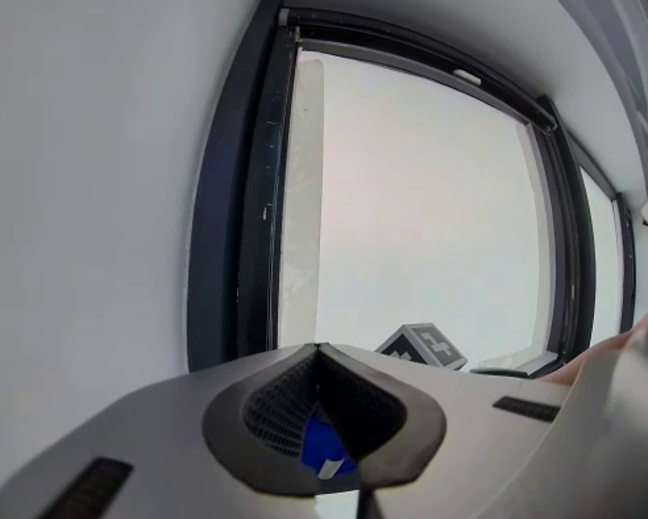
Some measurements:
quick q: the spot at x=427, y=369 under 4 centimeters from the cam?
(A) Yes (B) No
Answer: (B)
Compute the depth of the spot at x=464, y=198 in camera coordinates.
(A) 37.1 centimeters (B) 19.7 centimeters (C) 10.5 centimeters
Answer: (A)
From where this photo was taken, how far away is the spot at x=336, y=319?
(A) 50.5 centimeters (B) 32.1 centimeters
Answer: (B)
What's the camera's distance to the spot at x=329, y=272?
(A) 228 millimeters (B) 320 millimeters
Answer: (B)
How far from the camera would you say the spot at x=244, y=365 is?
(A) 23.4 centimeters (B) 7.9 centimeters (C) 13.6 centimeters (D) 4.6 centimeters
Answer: (B)
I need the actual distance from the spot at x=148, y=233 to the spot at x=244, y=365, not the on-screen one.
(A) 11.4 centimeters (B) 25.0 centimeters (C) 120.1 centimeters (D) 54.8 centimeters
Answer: (A)
